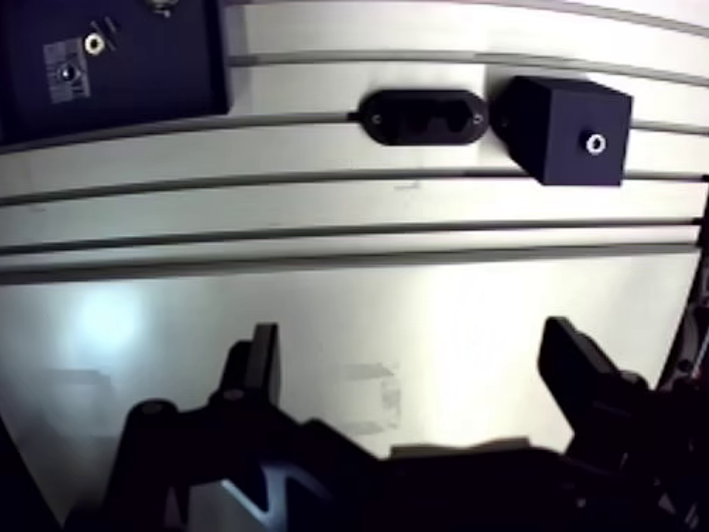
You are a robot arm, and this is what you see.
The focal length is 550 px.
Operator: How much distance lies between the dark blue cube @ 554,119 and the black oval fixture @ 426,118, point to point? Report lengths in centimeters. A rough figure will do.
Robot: approximately 10 centimeters
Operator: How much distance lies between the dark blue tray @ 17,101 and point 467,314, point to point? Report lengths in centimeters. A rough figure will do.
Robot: approximately 45 centimeters
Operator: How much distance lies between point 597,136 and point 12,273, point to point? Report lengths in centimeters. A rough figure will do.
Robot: approximately 53 centimeters
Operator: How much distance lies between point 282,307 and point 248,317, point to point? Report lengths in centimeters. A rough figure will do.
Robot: approximately 3 centimeters
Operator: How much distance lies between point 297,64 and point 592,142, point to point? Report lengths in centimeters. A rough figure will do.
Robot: approximately 23 centimeters
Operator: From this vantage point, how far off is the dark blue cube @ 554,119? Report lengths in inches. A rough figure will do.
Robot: approximately 14 inches
